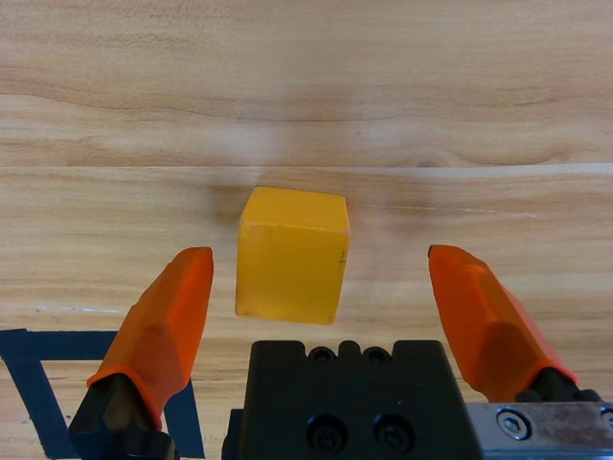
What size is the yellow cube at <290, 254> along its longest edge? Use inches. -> 2.1
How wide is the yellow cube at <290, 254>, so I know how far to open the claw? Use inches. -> 1.5
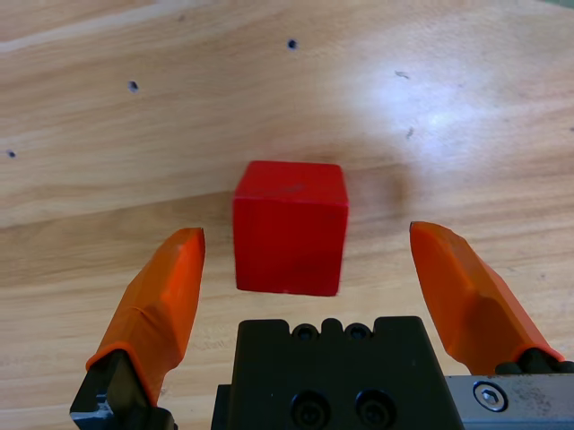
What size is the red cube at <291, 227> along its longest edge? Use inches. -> 2.1
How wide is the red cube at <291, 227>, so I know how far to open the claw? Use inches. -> 1.5
